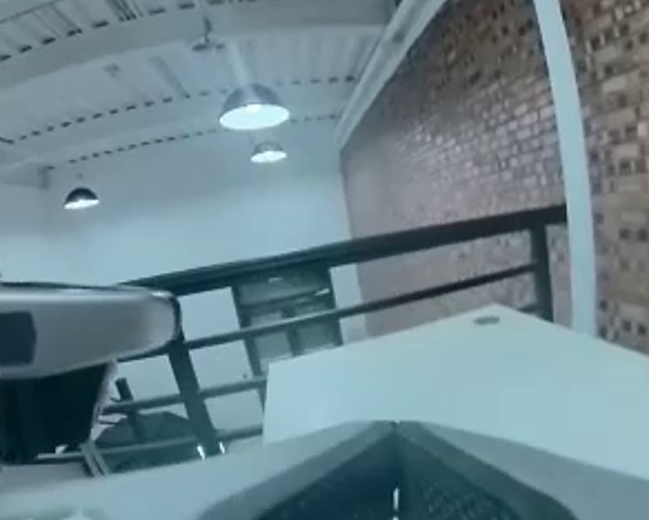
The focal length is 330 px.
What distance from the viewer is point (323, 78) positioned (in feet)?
13.99

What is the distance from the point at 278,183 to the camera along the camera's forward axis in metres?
5.85

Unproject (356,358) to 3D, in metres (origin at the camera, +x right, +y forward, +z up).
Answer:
(0.064, 0.701, -0.211)

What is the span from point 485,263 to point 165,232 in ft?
17.28

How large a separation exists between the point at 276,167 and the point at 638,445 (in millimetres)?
5982

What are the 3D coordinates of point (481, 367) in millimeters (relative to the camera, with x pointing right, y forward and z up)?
(269, 533, -194)

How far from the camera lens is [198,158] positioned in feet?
18.40

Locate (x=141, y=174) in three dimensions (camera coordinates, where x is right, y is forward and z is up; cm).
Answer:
(-316.0, 549.1, 141.3)

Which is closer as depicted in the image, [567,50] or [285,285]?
[567,50]

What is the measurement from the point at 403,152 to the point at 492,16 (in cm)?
169.2

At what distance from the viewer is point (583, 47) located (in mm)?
906

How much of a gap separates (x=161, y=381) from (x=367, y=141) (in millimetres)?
4618

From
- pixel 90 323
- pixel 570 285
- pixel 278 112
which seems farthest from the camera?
pixel 278 112

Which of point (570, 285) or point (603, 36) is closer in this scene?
point (603, 36)

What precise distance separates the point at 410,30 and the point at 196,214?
4.54 meters

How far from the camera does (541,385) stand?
0.43 meters

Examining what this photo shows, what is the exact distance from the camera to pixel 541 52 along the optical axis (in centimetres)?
113.1

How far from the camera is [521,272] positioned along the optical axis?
1.19 metres

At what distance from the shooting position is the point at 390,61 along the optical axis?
2.81 metres

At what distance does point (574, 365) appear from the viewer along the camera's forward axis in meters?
0.44

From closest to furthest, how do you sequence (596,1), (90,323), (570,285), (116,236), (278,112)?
(90,323) → (596,1) → (570,285) → (278,112) → (116,236)

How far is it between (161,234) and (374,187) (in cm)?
371.5

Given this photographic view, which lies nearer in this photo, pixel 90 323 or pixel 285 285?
pixel 90 323
